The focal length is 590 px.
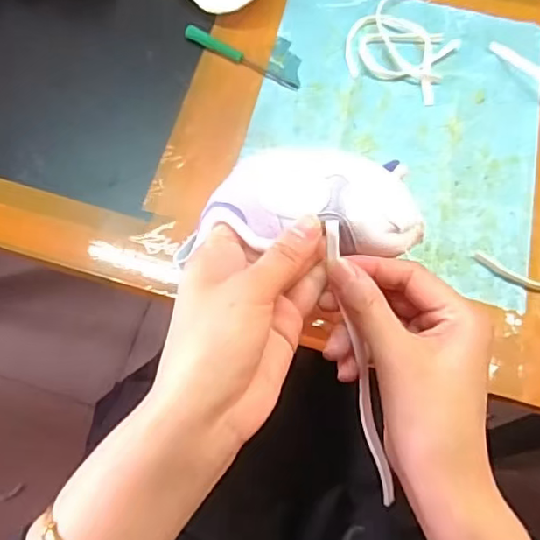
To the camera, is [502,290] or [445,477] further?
[502,290]

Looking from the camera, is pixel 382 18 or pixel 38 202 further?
pixel 382 18

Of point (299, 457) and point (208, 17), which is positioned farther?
point (299, 457)

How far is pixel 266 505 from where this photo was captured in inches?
19.95

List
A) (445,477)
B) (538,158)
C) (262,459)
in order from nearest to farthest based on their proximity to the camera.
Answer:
(445,477)
(538,158)
(262,459)

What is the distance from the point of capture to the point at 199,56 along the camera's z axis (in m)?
0.437

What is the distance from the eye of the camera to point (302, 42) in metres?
0.447

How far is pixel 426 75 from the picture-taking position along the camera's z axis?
1.437ft

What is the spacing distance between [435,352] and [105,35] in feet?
1.177

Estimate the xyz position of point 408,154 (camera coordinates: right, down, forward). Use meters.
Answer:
(0.098, -0.082, 0.413)

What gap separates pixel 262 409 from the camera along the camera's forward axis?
0.283 meters

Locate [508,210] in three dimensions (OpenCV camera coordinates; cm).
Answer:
(16.2, -4.1, 40.1)

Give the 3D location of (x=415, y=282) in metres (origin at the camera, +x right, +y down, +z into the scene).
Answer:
(0.074, 0.006, 0.305)

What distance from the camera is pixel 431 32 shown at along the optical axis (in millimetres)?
454

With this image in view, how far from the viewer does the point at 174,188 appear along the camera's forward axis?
39.2 cm

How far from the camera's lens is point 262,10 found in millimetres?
454

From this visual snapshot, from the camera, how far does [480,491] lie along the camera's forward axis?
10.95 inches

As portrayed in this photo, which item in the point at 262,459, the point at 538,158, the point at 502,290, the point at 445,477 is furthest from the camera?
the point at 262,459

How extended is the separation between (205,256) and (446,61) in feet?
0.888

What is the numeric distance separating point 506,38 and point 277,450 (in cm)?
39.2

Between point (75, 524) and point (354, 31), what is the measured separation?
1.262 ft

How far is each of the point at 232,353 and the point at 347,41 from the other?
0.293 metres

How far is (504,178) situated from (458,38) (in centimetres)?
12.9
